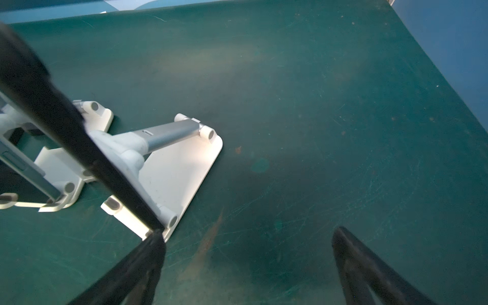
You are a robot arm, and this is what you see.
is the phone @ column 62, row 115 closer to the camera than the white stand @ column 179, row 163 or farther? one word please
closer
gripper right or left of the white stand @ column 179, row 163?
right
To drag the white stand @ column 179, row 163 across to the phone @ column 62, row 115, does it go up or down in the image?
up
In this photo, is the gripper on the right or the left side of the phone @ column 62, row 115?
right
